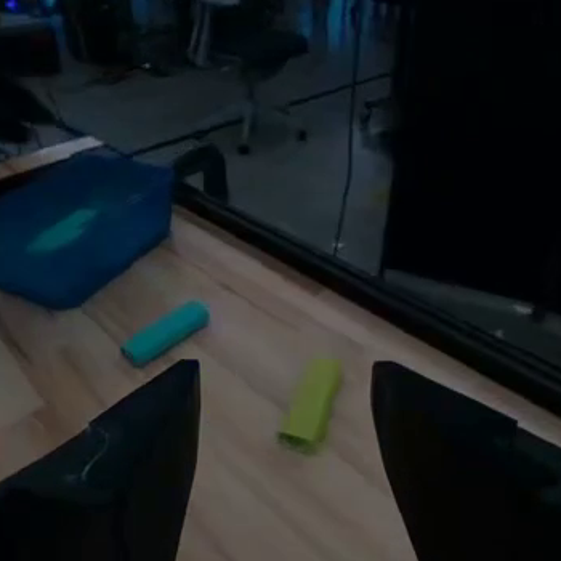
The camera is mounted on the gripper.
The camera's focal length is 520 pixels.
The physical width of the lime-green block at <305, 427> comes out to 2.6cm.
